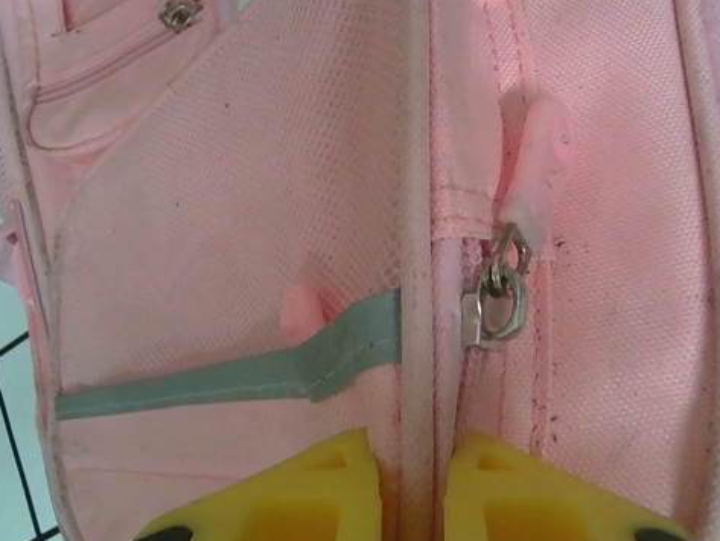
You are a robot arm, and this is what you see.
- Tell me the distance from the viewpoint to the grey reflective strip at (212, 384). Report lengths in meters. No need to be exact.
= 0.13
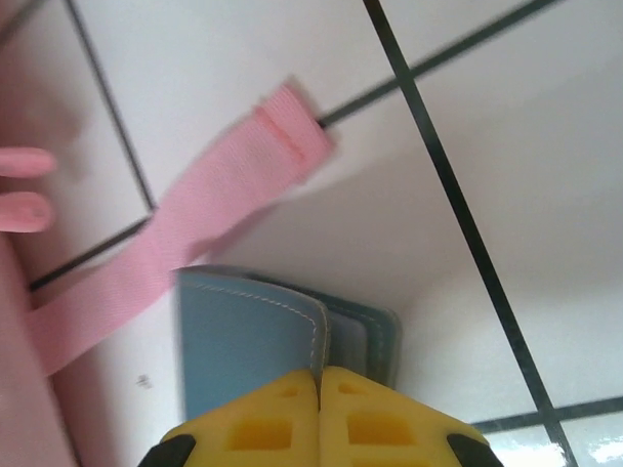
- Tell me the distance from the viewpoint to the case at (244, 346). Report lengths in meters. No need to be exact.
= 0.12
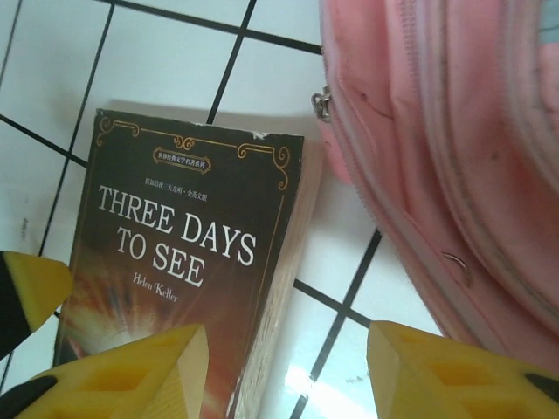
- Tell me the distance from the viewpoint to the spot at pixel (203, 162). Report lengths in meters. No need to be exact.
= 0.16
